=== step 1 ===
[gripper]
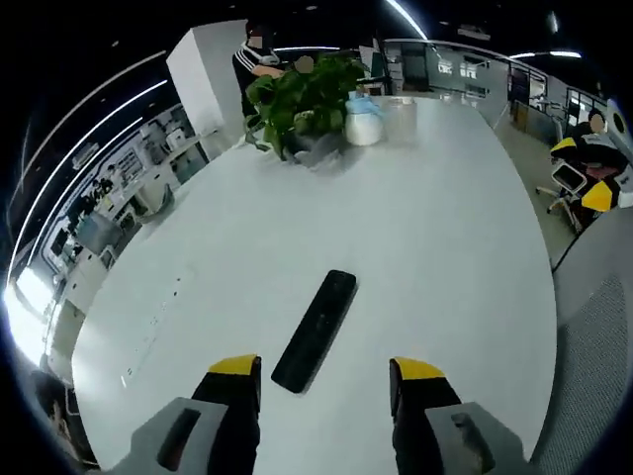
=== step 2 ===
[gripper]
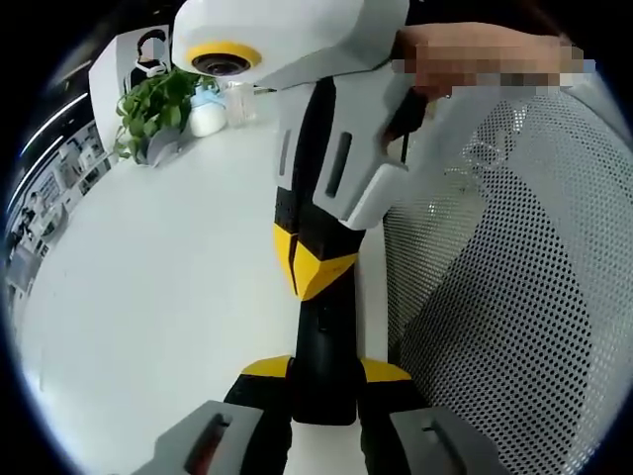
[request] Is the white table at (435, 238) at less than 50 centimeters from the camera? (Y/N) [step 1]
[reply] Y
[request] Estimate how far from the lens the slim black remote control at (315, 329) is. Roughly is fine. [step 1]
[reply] 22 centimeters
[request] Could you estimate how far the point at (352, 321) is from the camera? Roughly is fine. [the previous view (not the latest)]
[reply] 23 centimeters
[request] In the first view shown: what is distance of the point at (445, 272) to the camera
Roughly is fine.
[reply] 24 centimeters
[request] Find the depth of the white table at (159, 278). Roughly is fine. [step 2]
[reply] 17 centimeters
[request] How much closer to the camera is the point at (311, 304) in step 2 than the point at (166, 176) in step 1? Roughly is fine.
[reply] 157 centimeters
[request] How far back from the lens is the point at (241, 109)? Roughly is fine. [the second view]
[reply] 41 centimeters
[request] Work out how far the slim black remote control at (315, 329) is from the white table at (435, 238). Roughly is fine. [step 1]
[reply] 21 centimeters
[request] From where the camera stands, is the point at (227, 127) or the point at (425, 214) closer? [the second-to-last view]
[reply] the point at (425, 214)
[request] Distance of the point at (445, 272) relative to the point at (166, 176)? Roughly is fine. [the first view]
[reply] 259 centimeters
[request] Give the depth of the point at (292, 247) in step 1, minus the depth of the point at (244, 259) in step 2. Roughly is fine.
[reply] 14 centimeters
